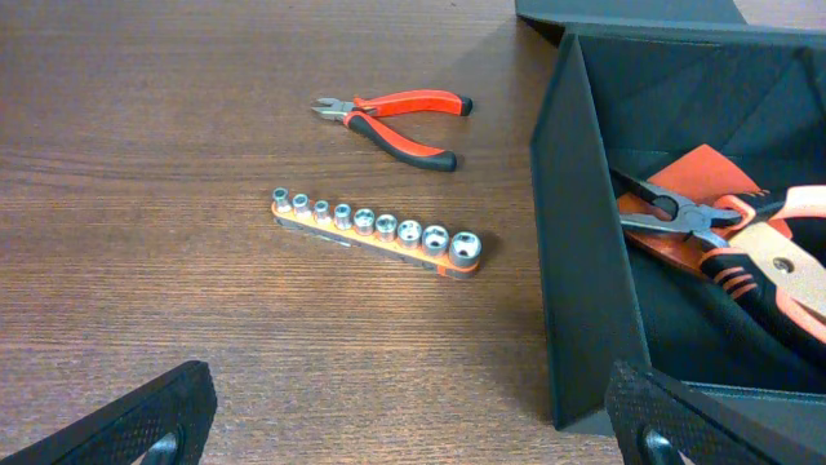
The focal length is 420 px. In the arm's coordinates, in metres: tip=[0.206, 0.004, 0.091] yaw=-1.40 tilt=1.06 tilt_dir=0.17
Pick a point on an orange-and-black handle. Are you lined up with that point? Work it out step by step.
Orange-and-black handle: at (778, 314)
Spot straight below the gripper: (409, 447)
Gap right in the picture ≈ 0.176 m
Gap up in the picture ≈ 0.055 m
Picture right, in the arm's axes = (cos(yaw), sin(yaw)) = (cos(-1.40), sin(-1.40)) = (0.170, -0.985)
Picture up, in the arm's axes = (-sin(yaw), cos(yaw)) = (0.985, 0.170)
Move = gap right * picture right + gap up * picture up = 0.176 * (0.170, -0.985) + 0.055 * (0.985, 0.170) = (0.084, -0.164) m
Target = tip + move = (0.206, 0.004) + (0.084, -0.164) = (0.290, -0.160) m
Length of the move = sqrt(0.084^2 + (-0.164)^2) = 0.184 m
Lined up (within 0.02 m)? 0.184 >= 0.02, so no
